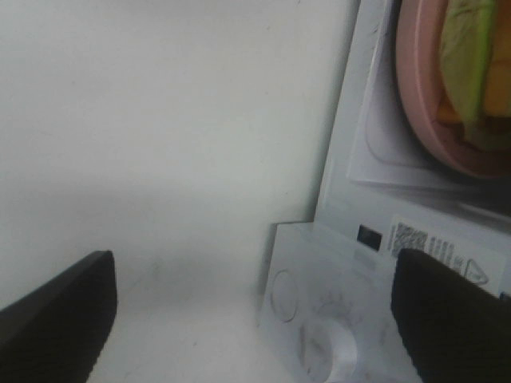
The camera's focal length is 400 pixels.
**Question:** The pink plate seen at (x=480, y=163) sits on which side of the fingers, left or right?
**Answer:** Right.

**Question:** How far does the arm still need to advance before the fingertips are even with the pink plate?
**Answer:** 0.194 metres.

